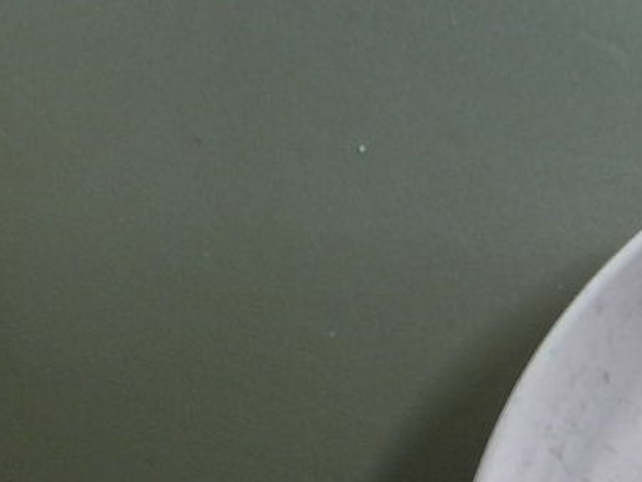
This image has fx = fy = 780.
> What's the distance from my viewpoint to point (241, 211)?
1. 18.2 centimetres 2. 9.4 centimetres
1
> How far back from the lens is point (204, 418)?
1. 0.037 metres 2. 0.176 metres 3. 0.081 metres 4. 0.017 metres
2
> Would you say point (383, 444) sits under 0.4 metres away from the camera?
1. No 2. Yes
2
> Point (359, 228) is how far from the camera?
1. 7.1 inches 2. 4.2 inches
1
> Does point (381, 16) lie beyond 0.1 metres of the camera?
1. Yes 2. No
1
